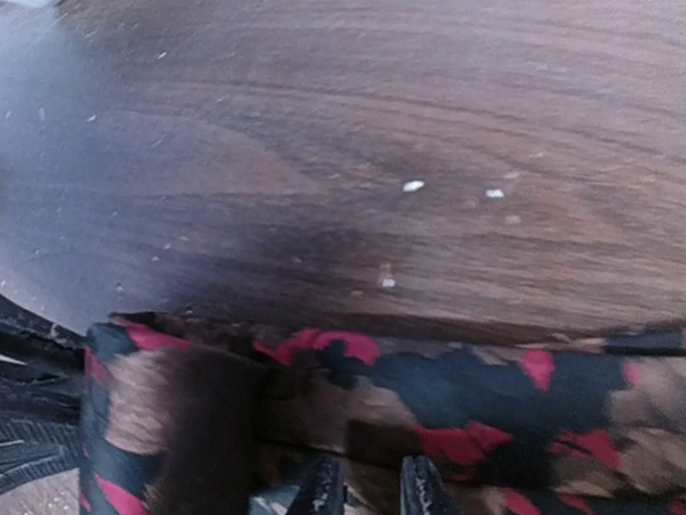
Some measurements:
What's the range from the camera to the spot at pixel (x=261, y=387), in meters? 0.105 m.
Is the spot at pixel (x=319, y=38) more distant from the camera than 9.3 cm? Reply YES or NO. YES.
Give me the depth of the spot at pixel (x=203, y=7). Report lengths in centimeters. 16.6 cm.
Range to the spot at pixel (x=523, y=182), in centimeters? 10.4 cm.
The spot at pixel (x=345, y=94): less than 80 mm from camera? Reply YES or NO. NO.
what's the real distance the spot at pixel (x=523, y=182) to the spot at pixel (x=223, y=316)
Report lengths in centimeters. 9.3 cm.
